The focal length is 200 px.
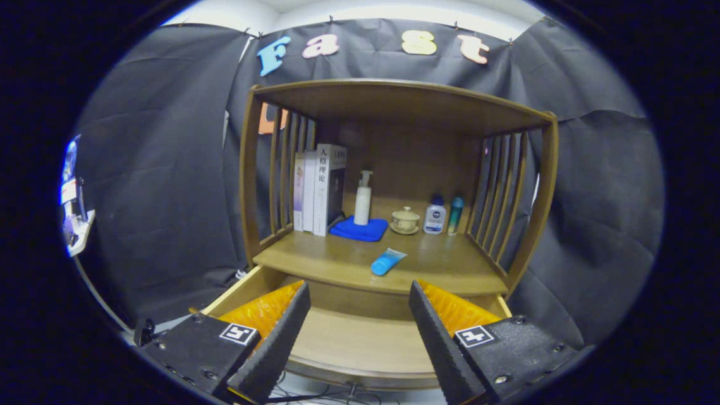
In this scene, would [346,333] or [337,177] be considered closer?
[346,333]

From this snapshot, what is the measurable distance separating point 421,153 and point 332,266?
0.41 meters

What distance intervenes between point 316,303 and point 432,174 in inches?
19.27

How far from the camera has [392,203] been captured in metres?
0.60

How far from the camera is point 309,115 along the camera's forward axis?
483 millimetres

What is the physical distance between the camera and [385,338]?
300mm

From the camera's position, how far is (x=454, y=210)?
1.801ft

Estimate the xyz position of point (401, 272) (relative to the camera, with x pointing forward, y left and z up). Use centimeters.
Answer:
(37.3, -8.0, -15.8)

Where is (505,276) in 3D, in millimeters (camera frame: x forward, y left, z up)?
(298, -286, -168)

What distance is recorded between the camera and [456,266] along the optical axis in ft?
1.29

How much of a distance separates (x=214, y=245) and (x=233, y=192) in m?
0.40

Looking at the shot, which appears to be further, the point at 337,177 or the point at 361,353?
the point at 337,177

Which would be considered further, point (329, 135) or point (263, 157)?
point (263, 157)

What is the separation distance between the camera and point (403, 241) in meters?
0.52

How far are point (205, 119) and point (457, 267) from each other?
52.84 inches

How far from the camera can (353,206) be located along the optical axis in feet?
2.04

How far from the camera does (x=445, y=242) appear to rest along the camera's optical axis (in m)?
0.52
